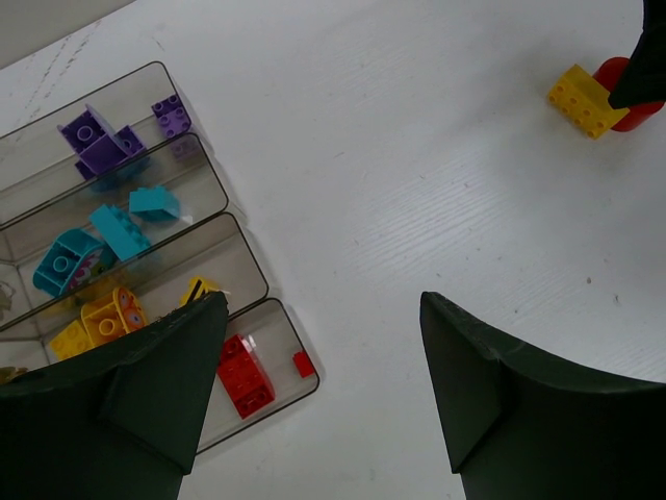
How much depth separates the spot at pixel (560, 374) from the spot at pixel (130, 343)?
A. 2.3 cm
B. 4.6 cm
A. 2.3 cm
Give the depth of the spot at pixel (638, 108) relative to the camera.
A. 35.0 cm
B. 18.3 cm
A. 35.0 cm
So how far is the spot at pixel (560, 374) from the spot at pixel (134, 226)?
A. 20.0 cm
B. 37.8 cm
B. 37.8 cm
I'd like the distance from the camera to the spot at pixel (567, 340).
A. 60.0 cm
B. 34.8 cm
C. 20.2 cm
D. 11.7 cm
B. 34.8 cm
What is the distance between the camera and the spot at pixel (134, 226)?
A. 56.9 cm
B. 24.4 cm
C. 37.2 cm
C. 37.2 cm
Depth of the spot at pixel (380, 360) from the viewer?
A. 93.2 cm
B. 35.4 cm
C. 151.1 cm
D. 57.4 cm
B. 35.4 cm
